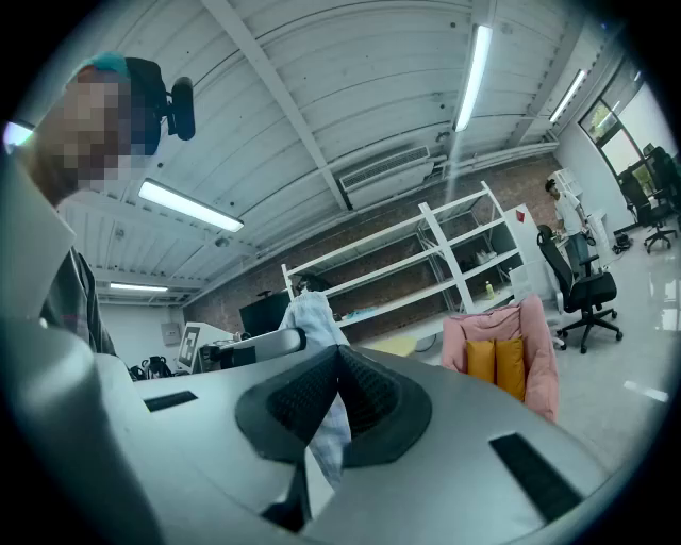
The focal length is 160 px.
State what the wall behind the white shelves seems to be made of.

The wall behind the shelves seems to be made of brick.

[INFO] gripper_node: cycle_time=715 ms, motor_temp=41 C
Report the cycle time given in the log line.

The cycle time in the log line is 715 ms.

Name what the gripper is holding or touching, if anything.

Light blue denim-like fabric

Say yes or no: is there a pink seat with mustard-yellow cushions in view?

Yes, there is.

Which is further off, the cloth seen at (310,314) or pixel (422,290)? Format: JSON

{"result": "pixel (422,290)"}

